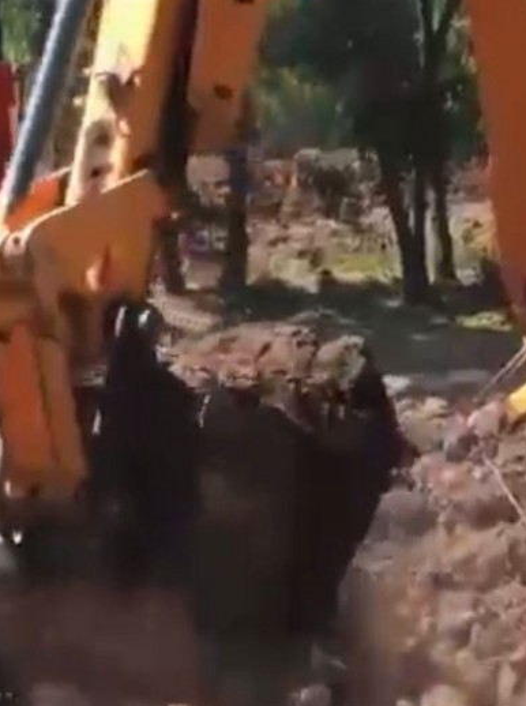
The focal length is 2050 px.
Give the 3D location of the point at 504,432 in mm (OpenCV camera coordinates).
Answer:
(812, 267, 6878)

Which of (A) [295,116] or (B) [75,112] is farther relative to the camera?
(A) [295,116]

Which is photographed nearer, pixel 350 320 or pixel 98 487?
pixel 98 487

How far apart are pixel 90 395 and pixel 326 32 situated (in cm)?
1542

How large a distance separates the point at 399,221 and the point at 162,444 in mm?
15534

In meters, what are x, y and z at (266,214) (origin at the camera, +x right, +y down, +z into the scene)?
(0.04, -1.72, 25.58)

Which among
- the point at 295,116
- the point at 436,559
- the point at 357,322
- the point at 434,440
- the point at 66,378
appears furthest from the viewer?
the point at 295,116

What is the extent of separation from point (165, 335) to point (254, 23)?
2.07ft

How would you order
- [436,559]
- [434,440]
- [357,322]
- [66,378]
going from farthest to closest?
[357,322], [434,440], [436,559], [66,378]

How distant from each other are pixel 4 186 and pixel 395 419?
1.18 meters

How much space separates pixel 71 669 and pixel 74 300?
0.71 meters

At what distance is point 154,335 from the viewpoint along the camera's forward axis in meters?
3.75

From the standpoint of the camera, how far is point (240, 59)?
3895 mm

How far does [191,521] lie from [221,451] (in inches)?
6.0

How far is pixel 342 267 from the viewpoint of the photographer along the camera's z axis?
875 inches

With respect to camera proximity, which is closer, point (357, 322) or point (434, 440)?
point (434, 440)

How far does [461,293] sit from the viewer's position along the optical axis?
19.5 m

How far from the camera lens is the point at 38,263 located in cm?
343

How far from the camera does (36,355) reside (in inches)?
138

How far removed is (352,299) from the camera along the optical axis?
769 inches

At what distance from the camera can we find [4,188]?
3602 mm

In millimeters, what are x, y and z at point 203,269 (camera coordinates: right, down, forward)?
(-624, -882, 21671)

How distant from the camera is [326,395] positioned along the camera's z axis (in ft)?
13.8
